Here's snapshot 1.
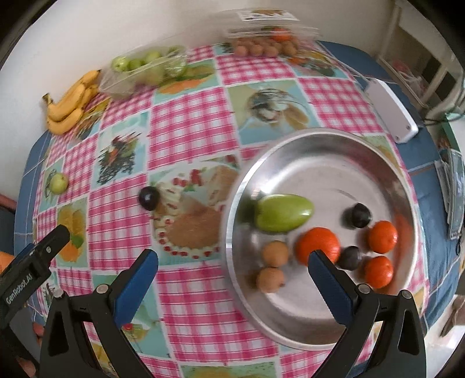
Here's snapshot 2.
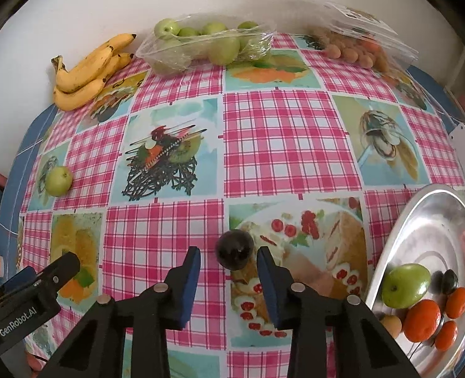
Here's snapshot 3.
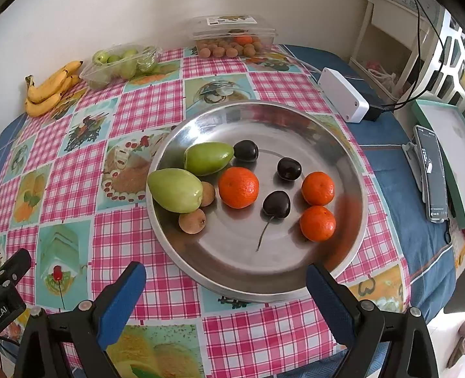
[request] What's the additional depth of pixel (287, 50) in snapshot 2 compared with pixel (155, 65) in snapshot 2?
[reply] The distance from the camera to pixel (287, 50) in snapshot 2 exceeds that to pixel (155, 65) in snapshot 2 by 3.3 cm.
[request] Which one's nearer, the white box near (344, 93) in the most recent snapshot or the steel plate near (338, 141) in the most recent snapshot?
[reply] Of the steel plate near (338, 141) in the most recent snapshot and the white box near (344, 93) in the most recent snapshot, the one nearer the lens is the steel plate.
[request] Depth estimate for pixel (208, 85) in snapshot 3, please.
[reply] From the lens, pixel (208, 85) in snapshot 3 is about 31.2 cm away.
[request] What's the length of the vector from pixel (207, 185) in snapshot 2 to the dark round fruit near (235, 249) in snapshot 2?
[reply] As the crow flies, pixel (207, 185) in snapshot 2 to the dark round fruit near (235, 249) in snapshot 2 is 6.5 cm.
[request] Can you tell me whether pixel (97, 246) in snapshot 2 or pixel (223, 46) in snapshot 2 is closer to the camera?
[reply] In the comparison between pixel (97, 246) in snapshot 2 and pixel (223, 46) in snapshot 2, the closer to the camera is pixel (97, 246) in snapshot 2.
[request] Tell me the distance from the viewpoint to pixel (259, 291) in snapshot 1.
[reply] In camera coordinates, pixel (259, 291) in snapshot 1 has a depth of 15.4 cm.
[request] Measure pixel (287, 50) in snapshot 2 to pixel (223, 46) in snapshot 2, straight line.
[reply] The actual distance between pixel (287, 50) in snapshot 2 and pixel (223, 46) in snapshot 2 is close to 11.6 cm.
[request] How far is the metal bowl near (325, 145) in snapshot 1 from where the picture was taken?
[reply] By my estimate, the metal bowl near (325, 145) in snapshot 1 is 17.6 cm from the camera.
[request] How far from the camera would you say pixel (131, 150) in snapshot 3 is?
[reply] Relative to the camera, pixel (131, 150) in snapshot 3 sits at a depth of 24.4 cm.
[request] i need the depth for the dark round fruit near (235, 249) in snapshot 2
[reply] Relative to the camera, the dark round fruit near (235, 249) in snapshot 2 sits at a depth of 11.4 cm.
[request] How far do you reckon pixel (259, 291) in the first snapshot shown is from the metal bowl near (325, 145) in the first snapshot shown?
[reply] Straight-line distance, pixel (259, 291) in the first snapshot shown to the metal bowl near (325, 145) in the first snapshot shown: 17.0 cm.
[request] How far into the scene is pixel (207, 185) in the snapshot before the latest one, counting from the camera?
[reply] The camera sees pixel (207, 185) in the snapshot before the latest one at a depth of 15.9 cm.
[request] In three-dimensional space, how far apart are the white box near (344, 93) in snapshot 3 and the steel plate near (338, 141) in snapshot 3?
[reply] Going straight from the white box near (344, 93) in snapshot 3 to the steel plate near (338, 141) in snapshot 3 covers 13.0 cm.
